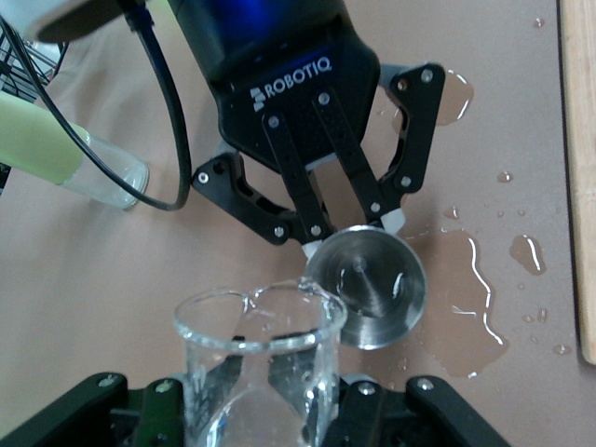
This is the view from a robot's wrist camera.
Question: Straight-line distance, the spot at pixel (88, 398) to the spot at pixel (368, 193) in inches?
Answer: about 5.4 inches

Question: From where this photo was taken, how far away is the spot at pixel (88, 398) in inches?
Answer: about 3.7 inches

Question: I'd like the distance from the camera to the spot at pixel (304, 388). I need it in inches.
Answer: about 4.1 inches

